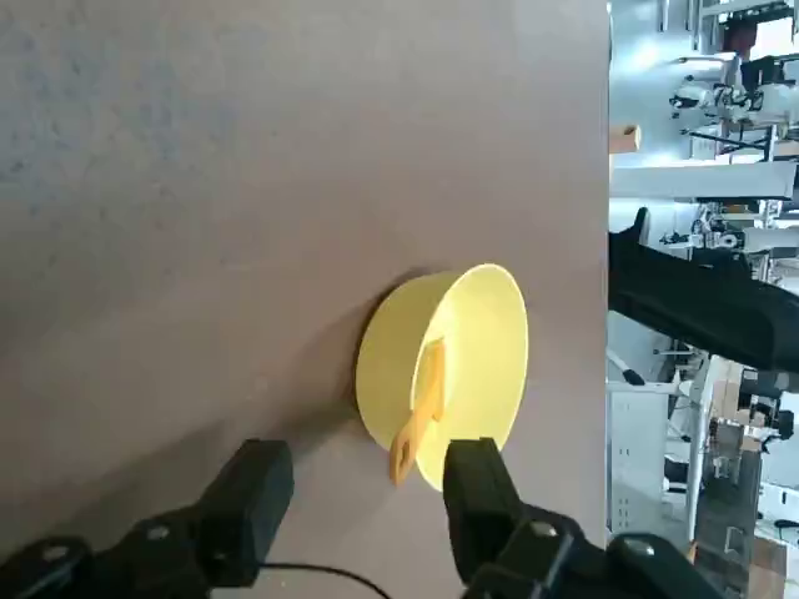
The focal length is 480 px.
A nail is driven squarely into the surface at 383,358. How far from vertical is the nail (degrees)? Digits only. 76
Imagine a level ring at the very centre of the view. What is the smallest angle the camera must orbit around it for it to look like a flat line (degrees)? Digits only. 38
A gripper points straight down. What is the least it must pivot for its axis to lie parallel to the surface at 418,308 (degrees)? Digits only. 14
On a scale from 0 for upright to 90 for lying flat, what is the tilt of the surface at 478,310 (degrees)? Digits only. 14
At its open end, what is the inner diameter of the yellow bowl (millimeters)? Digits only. 109
